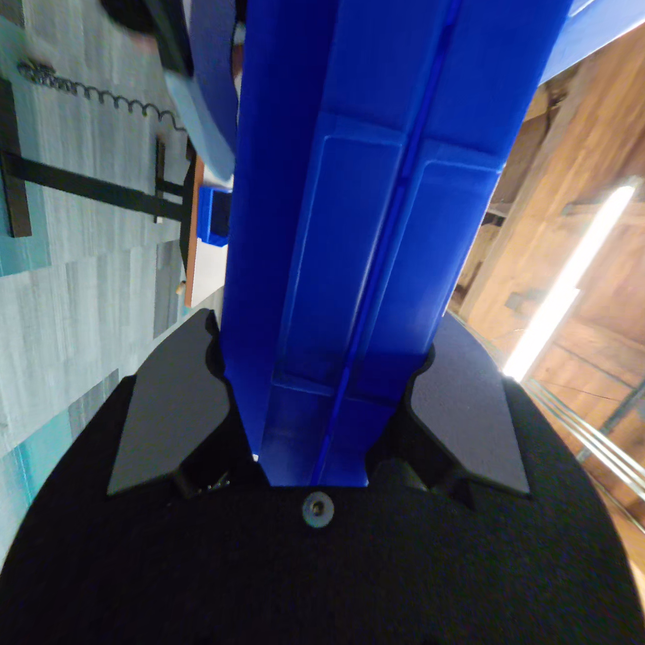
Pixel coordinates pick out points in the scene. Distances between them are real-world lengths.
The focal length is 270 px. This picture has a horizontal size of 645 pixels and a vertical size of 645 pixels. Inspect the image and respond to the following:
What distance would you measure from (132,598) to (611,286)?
300.6 centimetres

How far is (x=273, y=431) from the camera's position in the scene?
0.107 metres

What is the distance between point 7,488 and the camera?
1436 mm

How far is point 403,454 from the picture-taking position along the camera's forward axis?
7.4cm

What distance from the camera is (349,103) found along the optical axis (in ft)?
0.218

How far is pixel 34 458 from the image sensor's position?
5.096 ft

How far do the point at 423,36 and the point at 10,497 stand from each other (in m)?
2.429

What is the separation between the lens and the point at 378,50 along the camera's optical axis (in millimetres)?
62

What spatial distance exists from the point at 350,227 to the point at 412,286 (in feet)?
0.084

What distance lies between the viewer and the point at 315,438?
0.107m

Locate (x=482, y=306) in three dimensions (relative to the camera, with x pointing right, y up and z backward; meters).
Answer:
(1.582, 0.158, -2.674)

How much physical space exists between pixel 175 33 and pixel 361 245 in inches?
3.79

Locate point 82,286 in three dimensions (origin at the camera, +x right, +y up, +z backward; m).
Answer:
(-1.400, 0.213, -1.581)

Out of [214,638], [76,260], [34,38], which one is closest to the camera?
[214,638]

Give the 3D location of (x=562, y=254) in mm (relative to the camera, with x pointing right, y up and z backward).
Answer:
(2164, 614, -2444)

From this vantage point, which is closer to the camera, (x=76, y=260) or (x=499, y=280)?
(x=76, y=260)

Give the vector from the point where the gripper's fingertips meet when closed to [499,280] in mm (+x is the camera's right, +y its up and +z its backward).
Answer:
(1677, 394, -2425)

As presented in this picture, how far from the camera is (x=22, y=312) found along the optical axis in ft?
4.180

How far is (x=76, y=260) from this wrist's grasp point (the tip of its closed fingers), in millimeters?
1946

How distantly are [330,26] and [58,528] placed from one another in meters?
0.125

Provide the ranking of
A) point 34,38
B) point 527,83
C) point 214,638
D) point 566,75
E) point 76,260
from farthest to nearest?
point 566,75 → point 76,260 → point 34,38 → point 527,83 → point 214,638

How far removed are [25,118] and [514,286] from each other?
340.7 cm

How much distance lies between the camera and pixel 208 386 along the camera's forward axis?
0.263 ft

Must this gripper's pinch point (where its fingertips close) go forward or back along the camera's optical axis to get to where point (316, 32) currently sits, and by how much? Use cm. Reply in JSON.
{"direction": "back", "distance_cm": 7.6}

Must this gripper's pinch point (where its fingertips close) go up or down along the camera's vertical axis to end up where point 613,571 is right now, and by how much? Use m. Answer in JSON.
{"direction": "down", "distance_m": 0.051}

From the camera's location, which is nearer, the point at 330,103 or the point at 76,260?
the point at 330,103
